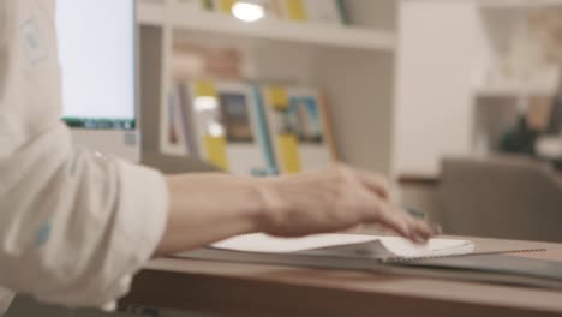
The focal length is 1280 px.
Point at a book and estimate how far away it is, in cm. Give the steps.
Position in the image: (344, 245)
Opposite edges: (211, 245), (473, 247)
Size in the image = √((473 - 211)² + (247 - 245)²) = 262 px
Real size ≈ 26.0 cm
Distance from the camera = focal length × real size / size in the image = 1280 × 26.0 / 262 = 127.0 cm
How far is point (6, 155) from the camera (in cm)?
102.0
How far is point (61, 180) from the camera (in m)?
1.016
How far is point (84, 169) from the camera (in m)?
1.035
